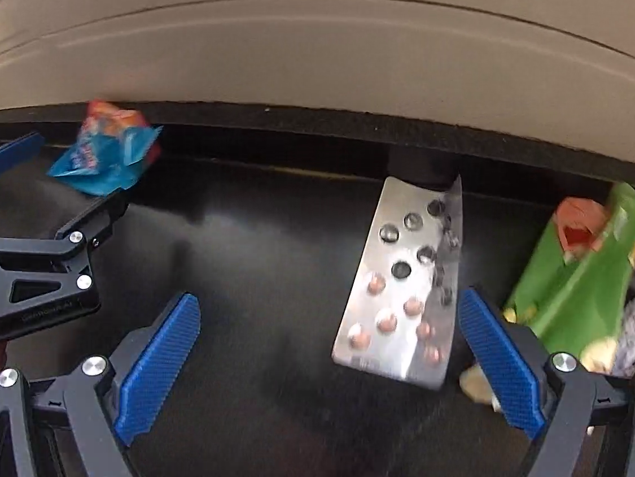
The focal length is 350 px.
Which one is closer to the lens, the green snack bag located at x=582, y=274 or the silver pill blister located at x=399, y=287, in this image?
green snack bag
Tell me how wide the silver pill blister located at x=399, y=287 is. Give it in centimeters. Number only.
5.3
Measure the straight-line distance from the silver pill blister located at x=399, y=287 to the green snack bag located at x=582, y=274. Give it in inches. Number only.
3.7
